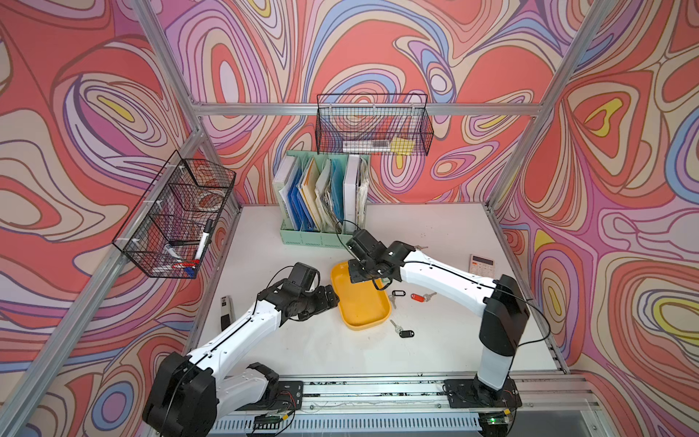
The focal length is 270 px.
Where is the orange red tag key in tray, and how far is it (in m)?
(421, 299), 0.929 m
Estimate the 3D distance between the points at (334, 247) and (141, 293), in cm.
61.7
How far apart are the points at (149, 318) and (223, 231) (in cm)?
48.8
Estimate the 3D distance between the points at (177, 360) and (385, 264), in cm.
41.0
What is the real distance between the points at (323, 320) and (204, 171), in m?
0.688
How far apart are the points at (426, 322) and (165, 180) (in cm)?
91.4
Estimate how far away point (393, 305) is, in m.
0.922
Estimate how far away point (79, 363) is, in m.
0.550
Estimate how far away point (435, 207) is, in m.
1.265
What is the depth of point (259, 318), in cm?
53.5
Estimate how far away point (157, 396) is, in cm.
41.3
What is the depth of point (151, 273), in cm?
69.3
